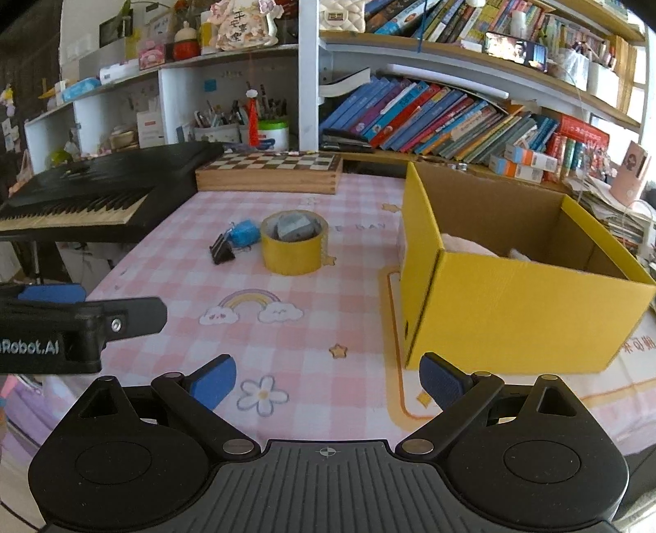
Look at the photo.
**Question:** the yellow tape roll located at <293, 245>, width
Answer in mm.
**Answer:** 74 mm

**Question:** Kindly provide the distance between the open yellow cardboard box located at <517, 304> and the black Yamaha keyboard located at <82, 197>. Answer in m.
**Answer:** 0.85 m

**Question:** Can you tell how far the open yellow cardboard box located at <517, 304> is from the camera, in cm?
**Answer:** 19 cm

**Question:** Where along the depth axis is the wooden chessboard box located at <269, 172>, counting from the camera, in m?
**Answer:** 0.53 m

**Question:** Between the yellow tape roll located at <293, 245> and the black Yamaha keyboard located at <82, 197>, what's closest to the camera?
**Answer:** the yellow tape roll

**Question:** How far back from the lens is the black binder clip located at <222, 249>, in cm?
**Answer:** 36 cm

